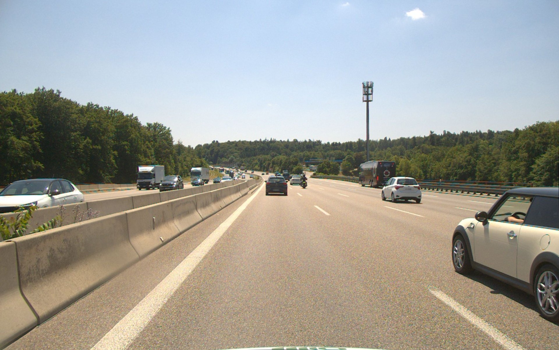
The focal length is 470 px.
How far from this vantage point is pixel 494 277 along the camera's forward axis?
6.44 meters

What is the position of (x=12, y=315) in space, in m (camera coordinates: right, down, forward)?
(-2.51, 1.26, 4.34)

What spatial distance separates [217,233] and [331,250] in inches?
142

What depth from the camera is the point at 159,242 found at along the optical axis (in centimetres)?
955

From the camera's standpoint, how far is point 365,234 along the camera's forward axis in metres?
12.3

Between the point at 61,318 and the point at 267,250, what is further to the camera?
the point at 267,250

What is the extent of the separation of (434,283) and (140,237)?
5.24 m

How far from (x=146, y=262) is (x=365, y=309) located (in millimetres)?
4245

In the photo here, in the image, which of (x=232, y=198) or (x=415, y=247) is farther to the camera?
(x=232, y=198)

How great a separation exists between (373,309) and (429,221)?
11.5 meters

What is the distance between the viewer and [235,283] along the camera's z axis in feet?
21.7

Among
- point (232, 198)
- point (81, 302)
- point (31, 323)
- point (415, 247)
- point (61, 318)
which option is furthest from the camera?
point (232, 198)

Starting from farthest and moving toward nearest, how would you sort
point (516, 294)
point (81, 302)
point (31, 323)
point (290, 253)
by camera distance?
1. point (290, 253)
2. point (516, 294)
3. point (81, 302)
4. point (31, 323)

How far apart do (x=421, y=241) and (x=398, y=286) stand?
16.1 feet

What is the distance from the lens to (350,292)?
6.14 metres

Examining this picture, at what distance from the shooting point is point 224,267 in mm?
7686

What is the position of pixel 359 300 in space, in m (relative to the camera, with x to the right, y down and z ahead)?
(0.92, 1.51, 5.79)

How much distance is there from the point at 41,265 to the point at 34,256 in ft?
0.59

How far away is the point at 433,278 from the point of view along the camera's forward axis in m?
7.10

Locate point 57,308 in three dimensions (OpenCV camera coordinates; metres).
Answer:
(-2.40, 1.37, 4.96)

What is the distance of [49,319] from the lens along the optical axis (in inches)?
189

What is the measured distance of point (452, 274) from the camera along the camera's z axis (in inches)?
289

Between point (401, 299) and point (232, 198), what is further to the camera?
point (232, 198)
